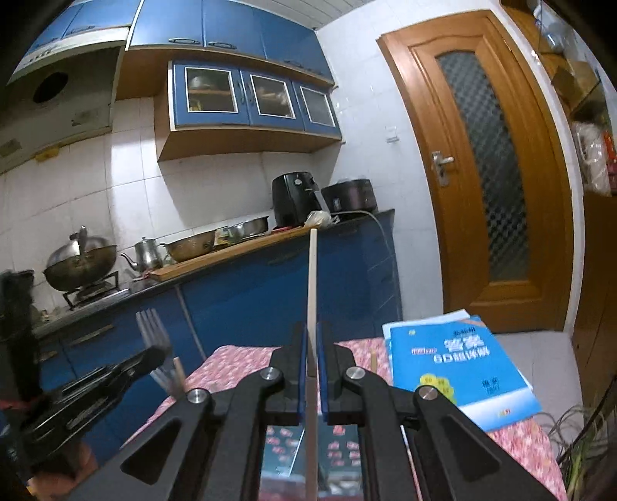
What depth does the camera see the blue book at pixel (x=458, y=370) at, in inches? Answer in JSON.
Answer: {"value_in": 10.9}
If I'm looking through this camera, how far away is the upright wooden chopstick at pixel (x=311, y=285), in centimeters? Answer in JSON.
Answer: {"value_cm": 14.4}
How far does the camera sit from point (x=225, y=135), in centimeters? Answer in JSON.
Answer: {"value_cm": 92.6}
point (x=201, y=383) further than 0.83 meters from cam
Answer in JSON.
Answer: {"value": false}
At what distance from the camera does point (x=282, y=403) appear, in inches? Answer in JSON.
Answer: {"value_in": 2.7}
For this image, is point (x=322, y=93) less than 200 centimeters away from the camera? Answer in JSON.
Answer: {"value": true}
